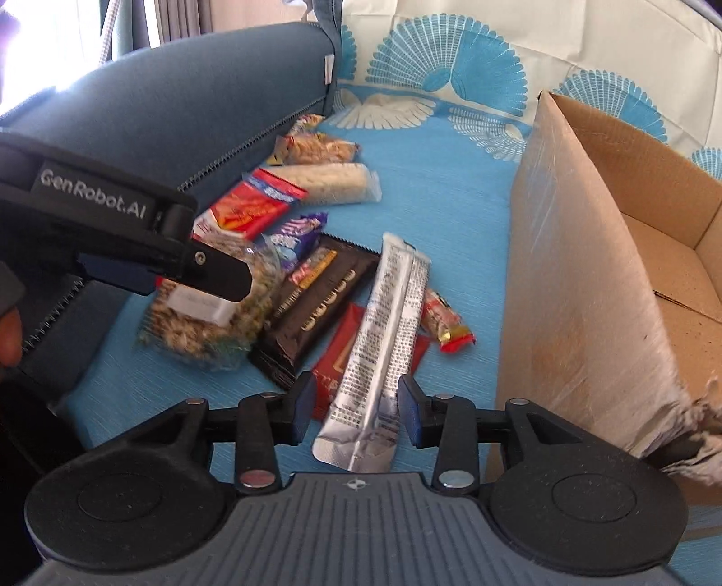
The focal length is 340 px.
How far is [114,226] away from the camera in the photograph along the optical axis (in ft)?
0.224

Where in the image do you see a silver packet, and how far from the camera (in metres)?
(384, 342), 0.182 metres

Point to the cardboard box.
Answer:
(586, 280)

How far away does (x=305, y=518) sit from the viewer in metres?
0.047

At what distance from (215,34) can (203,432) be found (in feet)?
1.418

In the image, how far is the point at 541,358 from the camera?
0.137 meters

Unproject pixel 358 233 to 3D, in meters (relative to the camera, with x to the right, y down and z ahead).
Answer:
(0.001, -0.056, 0.276)

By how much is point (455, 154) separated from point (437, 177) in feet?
0.256

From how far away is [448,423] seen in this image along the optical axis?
0.259 ft

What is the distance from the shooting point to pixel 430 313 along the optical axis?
20.9 cm

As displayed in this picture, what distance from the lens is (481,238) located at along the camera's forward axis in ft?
0.916

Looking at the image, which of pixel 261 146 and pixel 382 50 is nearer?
pixel 261 146

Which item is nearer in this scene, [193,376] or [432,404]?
[432,404]

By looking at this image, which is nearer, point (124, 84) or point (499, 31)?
point (124, 84)

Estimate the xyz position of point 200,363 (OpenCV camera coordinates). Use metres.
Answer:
(-0.089, 0.035, 0.174)

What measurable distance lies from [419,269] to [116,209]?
18.3 centimetres

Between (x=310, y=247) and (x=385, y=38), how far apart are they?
43.6 cm

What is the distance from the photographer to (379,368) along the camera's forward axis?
0.564ft

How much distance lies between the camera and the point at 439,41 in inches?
16.09
